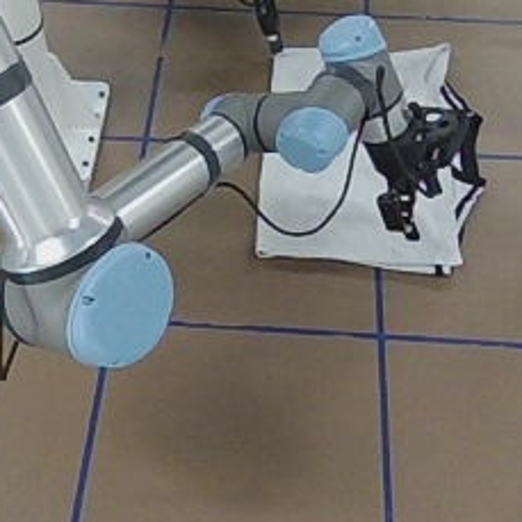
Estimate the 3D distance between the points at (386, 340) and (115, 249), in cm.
59.9
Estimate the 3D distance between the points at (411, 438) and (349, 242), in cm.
34.8
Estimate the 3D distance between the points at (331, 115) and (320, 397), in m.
0.394
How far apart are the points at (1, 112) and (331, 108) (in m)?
0.445
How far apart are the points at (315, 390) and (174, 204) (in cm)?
35.1
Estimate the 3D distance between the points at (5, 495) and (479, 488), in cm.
61.6
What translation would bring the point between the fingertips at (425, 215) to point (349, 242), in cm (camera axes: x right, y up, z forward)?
-9.6, -2.8, 9.4
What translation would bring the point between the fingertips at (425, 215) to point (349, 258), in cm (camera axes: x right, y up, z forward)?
-9.8, -5.5, 8.1
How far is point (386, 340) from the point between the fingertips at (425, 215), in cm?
19.2
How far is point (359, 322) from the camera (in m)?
1.257
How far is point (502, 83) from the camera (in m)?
1.581
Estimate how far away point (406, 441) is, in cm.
114.0
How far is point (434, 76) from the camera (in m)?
1.544
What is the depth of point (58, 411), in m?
1.164
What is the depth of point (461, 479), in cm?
110.9
